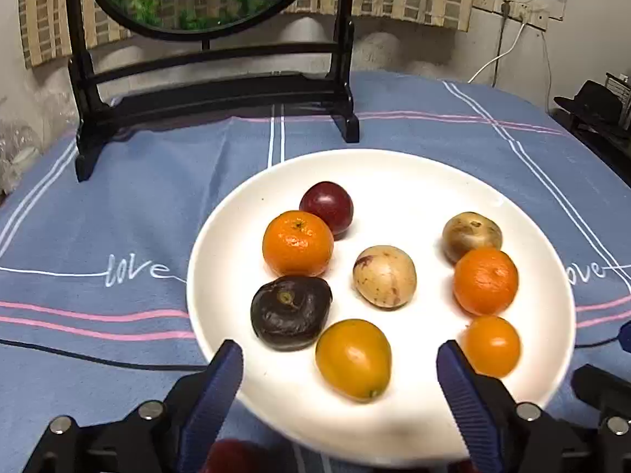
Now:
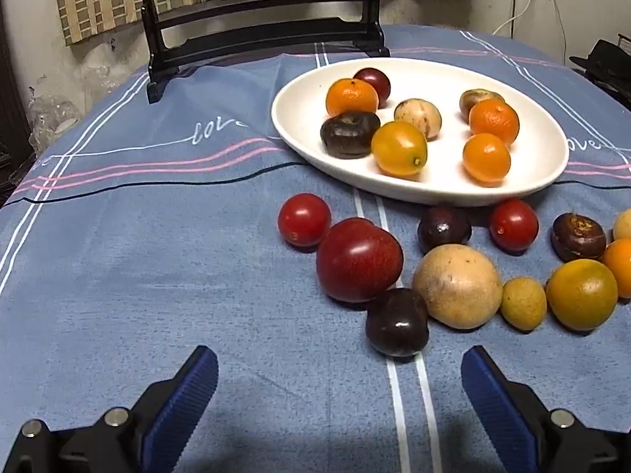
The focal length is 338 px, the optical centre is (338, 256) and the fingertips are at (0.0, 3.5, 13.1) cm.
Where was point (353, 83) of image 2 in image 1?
[300, 225]
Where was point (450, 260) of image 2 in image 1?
out of view
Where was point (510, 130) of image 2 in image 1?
[507, 296]
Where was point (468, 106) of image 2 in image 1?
[454, 248]
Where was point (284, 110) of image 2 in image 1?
[212, 250]
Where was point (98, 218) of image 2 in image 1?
[13, 389]
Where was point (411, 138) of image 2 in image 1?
[368, 351]
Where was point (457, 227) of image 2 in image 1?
out of view
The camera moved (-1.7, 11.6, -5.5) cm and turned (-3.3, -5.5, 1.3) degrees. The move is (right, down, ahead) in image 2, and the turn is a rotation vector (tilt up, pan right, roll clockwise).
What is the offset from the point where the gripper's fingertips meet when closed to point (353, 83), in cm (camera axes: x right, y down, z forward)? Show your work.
Same point in image 1: (300, 225)
Lens distortion: too large to triangulate
Depth by eye ≈ 25.8 cm
Right of the camera ≈ 1.3 cm
Down from the camera ≈ -14.6 cm
Offset = (right, down, depth) - fingertips = (1.3, -14.6, 25.8) - (0.0, 3.5, 13.1) = (1.3, -18.1, 12.7) cm
Between the fingers? no
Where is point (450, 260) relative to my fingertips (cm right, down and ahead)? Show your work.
Same point in image 1: out of view, so can't triangulate
Depth by eye ≈ 15.1 cm
Right of the camera ≈ 5.2 cm
Down from the camera ≈ 0.2 cm
Offset = (right, down, depth) - fingertips = (5.2, 0.2, 15.1) - (0.0, 3.5, 13.1) = (5.2, -3.3, 2.0) cm
Between the fingers? no
